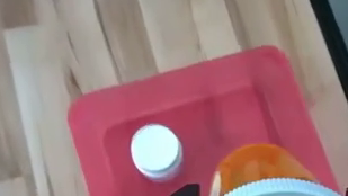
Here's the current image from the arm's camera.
[request] Range to the spot at pixel x=188, y=10? Roughly is fine.
[reply] 405 mm
[request] Check: the spot at pixel x=104, y=106 nearer than 660 mm to camera? (yes/no)
[reply] yes
[request] Find the distance between the spot at pixel x=171, y=164 and the camera. Roughly is fine.
[reply] 283 mm
[request] What's the depth of the spot at pixel x=211, y=64 in this frame? Roughly is fine.
[reply] 314 mm
[request] What distance is the spot at pixel x=314, y=47 from the camera at? Roughly is fine.
[reply] 387 mm
[request] Work out how far the spot at pixel x=211, y=64 is from the spot at pixel x=124, y=135. Roughly is fine.
[reply] 113 mm
[request] distance camera the spot at pixel x=245, y=16
Roughly is fine.
[reply] 402 mm
